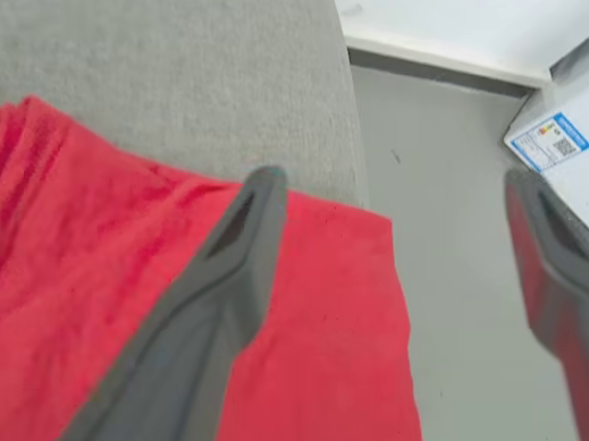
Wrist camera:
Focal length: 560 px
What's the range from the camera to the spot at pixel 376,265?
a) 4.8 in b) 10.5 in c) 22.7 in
b
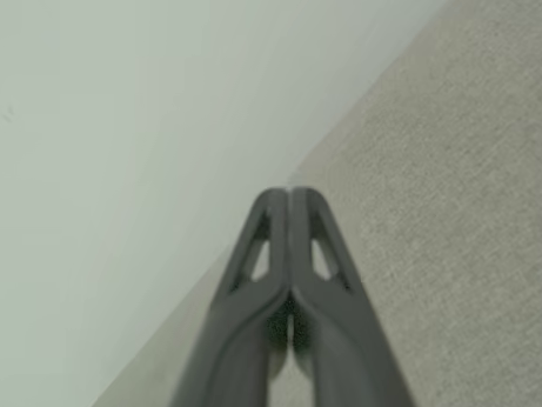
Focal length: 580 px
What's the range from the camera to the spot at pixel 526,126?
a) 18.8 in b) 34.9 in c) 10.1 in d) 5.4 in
c
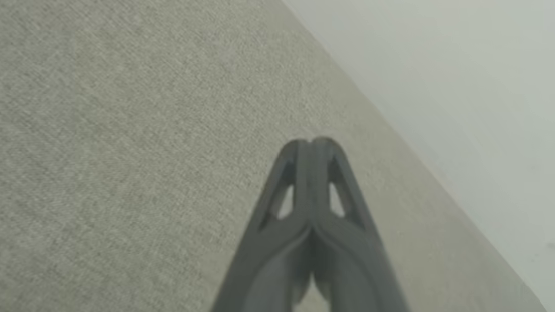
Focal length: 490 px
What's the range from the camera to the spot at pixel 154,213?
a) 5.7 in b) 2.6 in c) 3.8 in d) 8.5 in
d
